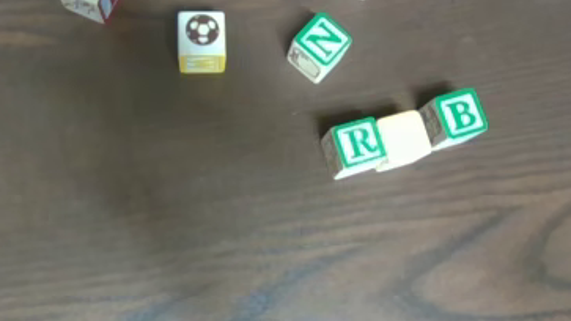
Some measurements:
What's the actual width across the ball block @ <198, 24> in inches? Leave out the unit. 1.2
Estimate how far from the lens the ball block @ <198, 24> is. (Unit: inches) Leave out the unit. 12.8
